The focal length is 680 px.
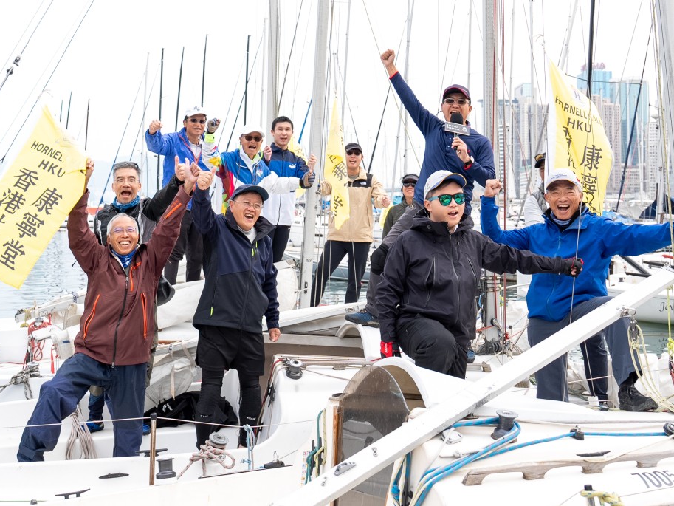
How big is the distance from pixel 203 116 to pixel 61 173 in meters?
2.77

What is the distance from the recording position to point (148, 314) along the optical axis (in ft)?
13.9

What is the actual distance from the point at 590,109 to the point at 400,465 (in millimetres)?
2868

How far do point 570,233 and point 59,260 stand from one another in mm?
32447

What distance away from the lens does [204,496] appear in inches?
127

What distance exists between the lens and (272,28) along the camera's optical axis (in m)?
8.01

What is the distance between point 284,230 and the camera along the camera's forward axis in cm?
732

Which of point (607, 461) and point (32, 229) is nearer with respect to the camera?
point (607, 461)

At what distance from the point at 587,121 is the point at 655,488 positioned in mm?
2681

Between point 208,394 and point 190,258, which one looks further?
point 190,258

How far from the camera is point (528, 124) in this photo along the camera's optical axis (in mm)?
17252

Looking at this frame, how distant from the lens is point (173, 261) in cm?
628

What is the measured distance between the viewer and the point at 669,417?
8.33 ft

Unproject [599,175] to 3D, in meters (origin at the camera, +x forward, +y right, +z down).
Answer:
(4.02, 1.57, -0.46)

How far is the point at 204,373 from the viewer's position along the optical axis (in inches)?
175

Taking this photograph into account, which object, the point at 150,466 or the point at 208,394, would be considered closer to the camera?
the point at 150,466

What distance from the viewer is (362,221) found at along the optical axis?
26.1 feet

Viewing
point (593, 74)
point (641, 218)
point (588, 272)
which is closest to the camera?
point (588, 272)

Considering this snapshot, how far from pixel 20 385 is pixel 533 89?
13.5 meters

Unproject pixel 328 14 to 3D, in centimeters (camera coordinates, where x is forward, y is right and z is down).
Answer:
(724, -9, -255)

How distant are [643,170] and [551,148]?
82.7 ft

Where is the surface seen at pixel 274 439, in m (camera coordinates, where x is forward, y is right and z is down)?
(4.06, -0.38, 1.11)

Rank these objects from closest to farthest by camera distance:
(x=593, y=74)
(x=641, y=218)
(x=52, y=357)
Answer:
(x=52, y=357), (x=593, y=74), (x=641, y=218)
